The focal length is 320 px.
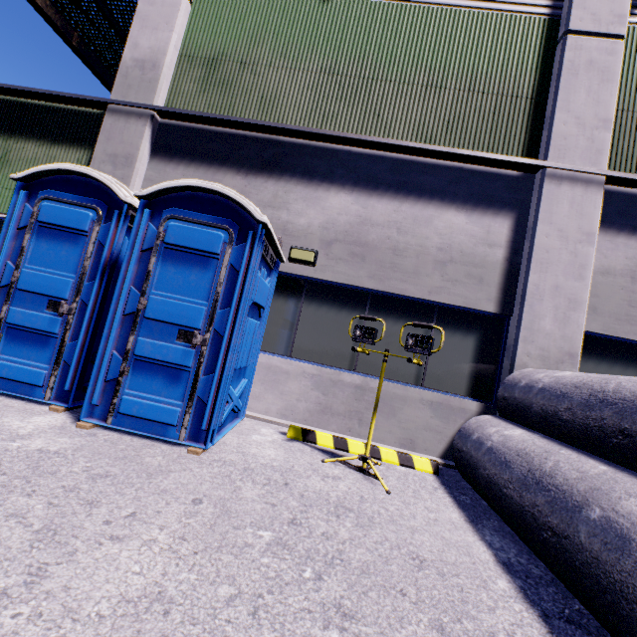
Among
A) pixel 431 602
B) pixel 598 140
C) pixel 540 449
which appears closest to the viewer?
pixel 431 602

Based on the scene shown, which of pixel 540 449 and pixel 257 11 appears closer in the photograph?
pixel 540 449

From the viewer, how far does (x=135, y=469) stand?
2.78m

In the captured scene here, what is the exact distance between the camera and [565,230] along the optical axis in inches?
202

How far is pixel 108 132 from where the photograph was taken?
19.8 ft

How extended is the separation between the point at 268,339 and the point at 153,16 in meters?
6.74

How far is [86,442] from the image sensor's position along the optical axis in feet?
10.1

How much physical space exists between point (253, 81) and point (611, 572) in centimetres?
799

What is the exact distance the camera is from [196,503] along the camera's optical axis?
8.09 feet

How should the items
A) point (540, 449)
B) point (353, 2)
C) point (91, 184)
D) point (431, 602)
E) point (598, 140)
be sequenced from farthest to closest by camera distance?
point (353, 2) → point (598, 140) → point (91, 184) → point (540, 449) → point (431, 602)

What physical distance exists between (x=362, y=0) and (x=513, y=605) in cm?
897

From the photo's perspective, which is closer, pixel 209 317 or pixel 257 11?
pixel 209 317

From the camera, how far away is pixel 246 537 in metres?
2.18

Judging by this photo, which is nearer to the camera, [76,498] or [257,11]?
[76,498]

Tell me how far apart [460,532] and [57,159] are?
894cm

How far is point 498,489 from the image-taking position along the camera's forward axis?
3.22 metres

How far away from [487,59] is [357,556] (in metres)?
7.81

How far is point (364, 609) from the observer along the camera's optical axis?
178cm

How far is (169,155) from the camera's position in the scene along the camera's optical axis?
20.1ft

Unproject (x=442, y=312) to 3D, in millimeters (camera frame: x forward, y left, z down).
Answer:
(5480, -2132, -111)

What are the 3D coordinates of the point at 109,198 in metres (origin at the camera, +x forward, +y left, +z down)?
(4.05, 2.65, -1.53)

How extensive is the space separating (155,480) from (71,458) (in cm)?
77

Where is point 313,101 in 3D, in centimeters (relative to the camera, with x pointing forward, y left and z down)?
(598, 10, -409)
